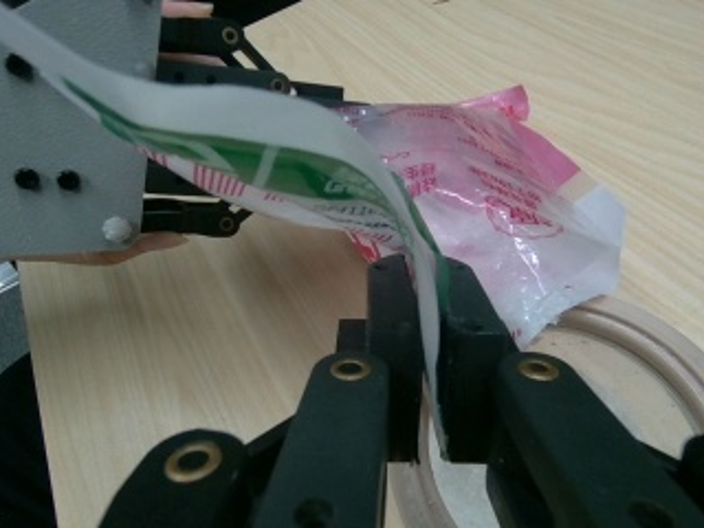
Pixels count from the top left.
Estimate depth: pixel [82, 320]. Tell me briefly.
27.5 centimeters or so.
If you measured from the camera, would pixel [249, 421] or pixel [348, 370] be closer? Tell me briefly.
Pixel [348, 370].
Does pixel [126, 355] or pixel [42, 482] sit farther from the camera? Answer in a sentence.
That's pixel [42, 482].
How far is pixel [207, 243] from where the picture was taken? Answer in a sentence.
The camera is 29.2 centimeters from pixel [207, 243].
